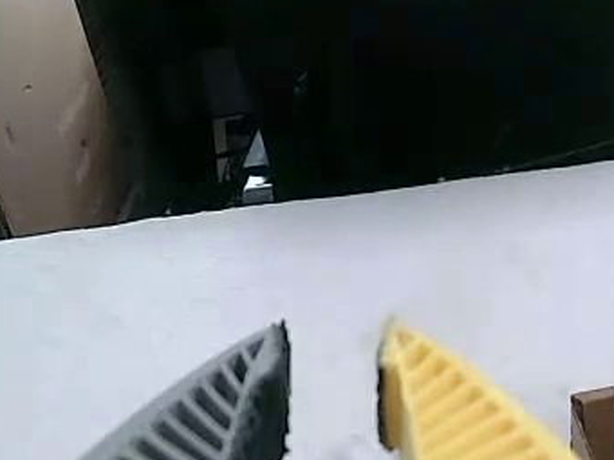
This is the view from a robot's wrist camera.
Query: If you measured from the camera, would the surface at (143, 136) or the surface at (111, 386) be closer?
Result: surface at (111, 386)
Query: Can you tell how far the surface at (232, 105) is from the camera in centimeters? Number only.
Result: 202.6
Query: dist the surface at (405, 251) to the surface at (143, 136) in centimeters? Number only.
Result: 140.5
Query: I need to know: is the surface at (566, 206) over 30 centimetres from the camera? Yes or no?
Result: yes
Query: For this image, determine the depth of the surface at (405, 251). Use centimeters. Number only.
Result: 41.5
